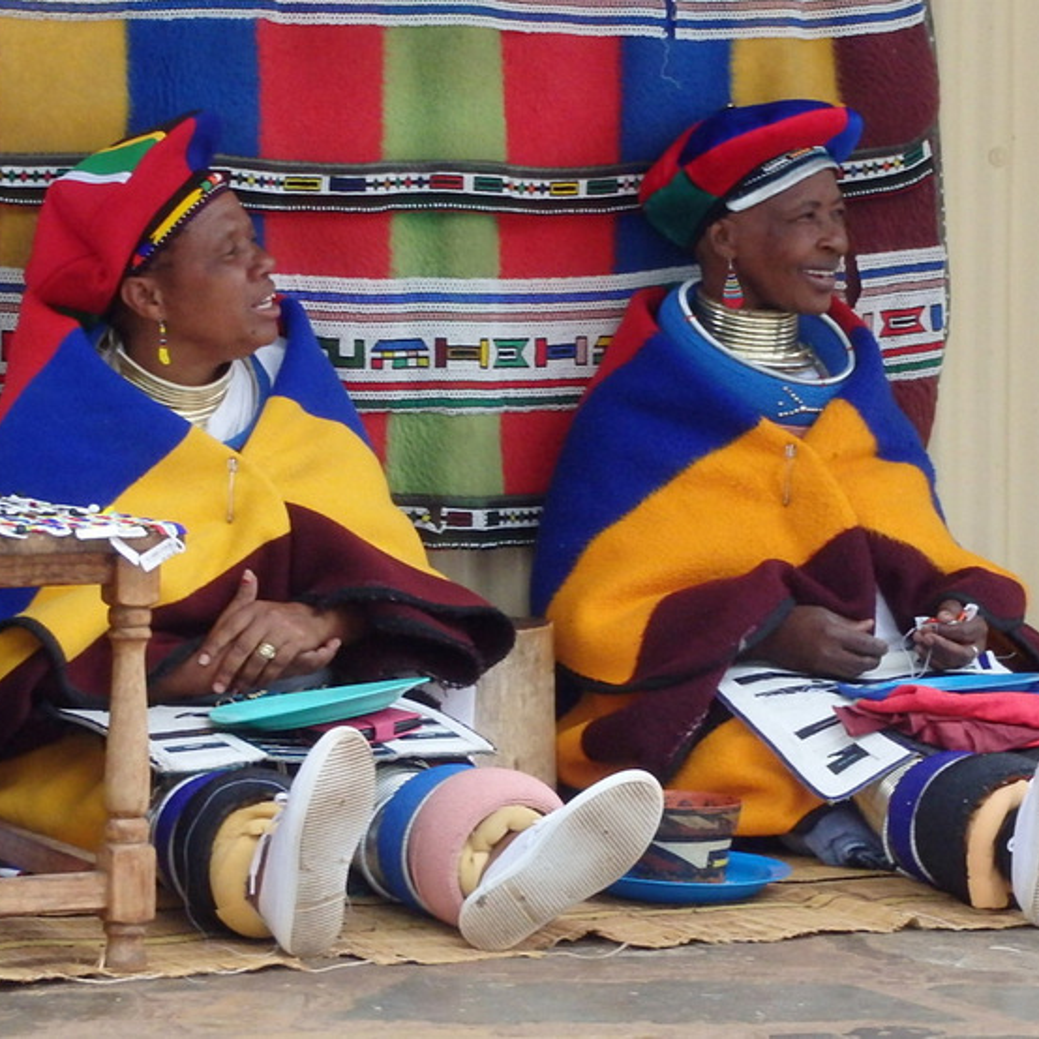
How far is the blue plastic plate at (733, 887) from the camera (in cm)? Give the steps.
Endpoints: (615, 899), (788, 864)
Real span ≈ 27.6 cm
Span in pixels = √((788 - 615)² + (899 - 864)²) = 177 px
Focal length ≈ 4730 px
Depth = focal length · real span / span in pixels = 4730 · 27.6 / 177 = 737.6 cm
